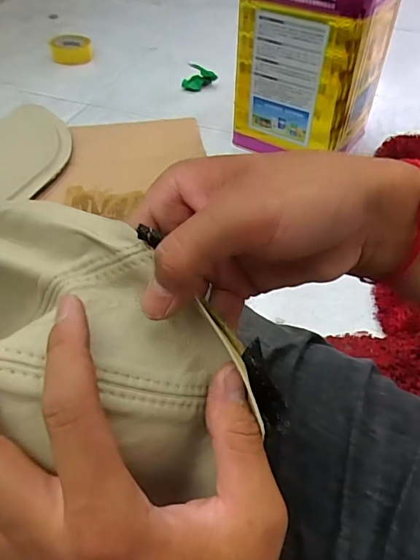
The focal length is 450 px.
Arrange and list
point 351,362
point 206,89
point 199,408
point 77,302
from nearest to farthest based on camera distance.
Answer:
point 77,302 → point 199,408 → point 351,362 → point 206,89

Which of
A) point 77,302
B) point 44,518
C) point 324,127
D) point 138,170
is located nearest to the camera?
point 44,518

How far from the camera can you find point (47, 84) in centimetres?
117.1

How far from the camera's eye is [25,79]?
1.180m

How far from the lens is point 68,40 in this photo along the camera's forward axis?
1276 millimetres

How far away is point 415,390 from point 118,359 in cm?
48.7

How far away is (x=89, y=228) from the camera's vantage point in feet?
0.743

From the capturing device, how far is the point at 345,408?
14.58 inches

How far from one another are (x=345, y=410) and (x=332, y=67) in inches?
24.70

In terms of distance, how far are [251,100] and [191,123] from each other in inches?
6.99

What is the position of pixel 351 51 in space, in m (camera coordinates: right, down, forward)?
(0.233, -0.377, 0.736)

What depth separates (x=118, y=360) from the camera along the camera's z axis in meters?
0.192

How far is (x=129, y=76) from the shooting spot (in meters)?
1.146

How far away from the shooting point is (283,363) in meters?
0.381

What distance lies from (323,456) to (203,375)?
0.601ft

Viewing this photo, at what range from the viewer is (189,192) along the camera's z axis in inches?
8.07

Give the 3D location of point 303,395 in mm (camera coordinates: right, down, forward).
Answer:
(78, 96, 370)

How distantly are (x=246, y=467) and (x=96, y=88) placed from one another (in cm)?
118.6

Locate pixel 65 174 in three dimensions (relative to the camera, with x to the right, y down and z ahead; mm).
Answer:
(-287, -210, 889)

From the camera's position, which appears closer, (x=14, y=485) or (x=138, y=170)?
(x=14, y=485)

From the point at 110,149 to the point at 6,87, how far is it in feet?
1.510

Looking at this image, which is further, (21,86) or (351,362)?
(21,86)

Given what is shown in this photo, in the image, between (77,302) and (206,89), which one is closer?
(77,302)
